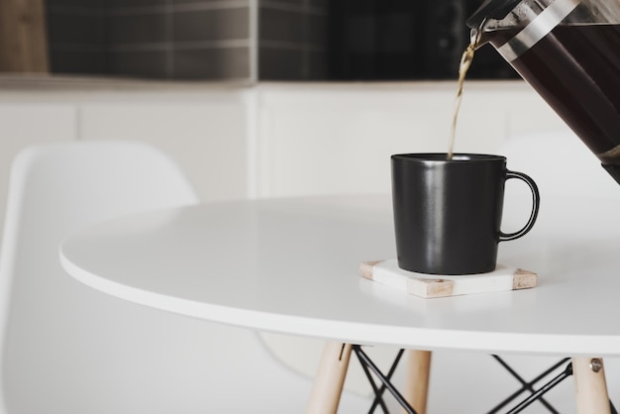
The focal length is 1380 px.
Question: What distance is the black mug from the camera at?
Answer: 105.8cm.

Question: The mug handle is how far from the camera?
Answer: 109.0cm.

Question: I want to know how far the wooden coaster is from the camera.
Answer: 102.1cm.

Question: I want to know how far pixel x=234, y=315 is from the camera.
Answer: 97.1cm.

